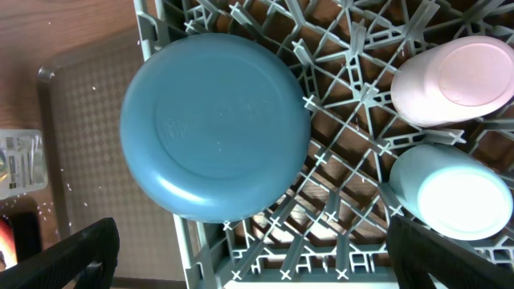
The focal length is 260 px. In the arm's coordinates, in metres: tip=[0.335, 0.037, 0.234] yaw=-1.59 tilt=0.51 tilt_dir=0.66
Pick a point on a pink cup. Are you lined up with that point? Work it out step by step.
Pink cup: at (452, 85)
Where the gripper would land: (318, 165)
Gap right in the picture ≈ 0.103 m
Gap up in the picture ≈ 0.073 m
Picture right, in the arm's axes = (cos(yaw), sin(yaw)) = (cos(-1.59), sin(-1.59)) = (-0.019, -1.000)
Picture up, in the arm's axes = (-sin(yaw), cos(yaw)) = (1.000, -0.019)
Move = gap right * picture right + gap up * picture up = 0.103 * (-0.019, -1.000) + 0.073 * (1.000, -0.019) = (0.071, -0.104) m
New position = tip + move = (0.335, 0.037) + (0.071, -0.104) = (0.406, -0.067) m
Distance to move = sqrt(0.071^2 + (-0.104)^2) = 0.126 m
Lined up (within 0.02 m)? 0.126 >= 0.02, so no
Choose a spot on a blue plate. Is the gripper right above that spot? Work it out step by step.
Blue plate: at (214, 127)
Where the gripper would land: (318, 165)
Gap right in the picture ≈ -0.083 m
Gap up in the picture ≈ 0.043 m
Picture right, in the arm's axes = (cos(yaw), sin(yaw)) = (cos(-1.59), sin(-1.59)) = (-0.019, -1.000)
Picture up, in the arm's axes = (-sin(yaw), cos(yaw)) = (1.000, -0.019)
Move = gap right * picture right + gap up * picture up = -0.083 * (-0.019, -1.000) + 0.043 * (1.000, -0.019) = (0.045, 0.082) m
New position = tip + move = (0.335, 0.037) + (0.045, 0.082) = (0.380, 0.119) m
Distance to move = sqrt(0.045^2 + 0.082^2) = 0.094 m
Lined up (within 0.02 m)? 0.094 >= 0.02, so no
